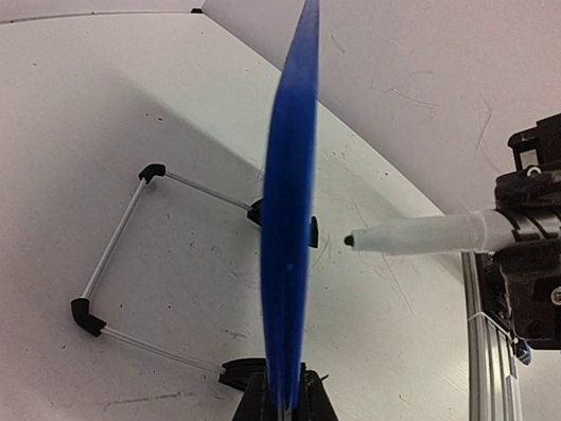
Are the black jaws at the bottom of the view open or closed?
Closed, or nearly so
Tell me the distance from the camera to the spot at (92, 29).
Approximately 40.2 cm.
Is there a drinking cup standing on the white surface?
No, there is no cup in view.
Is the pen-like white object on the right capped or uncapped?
Uncapped, dark tip showing
